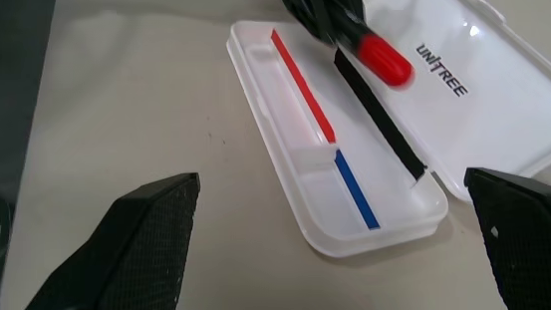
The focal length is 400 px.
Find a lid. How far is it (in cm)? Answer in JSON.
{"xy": [488, 104], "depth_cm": 24.1}
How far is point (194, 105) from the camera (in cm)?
26.3
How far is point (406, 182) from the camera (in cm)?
24.7
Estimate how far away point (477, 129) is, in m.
0.241
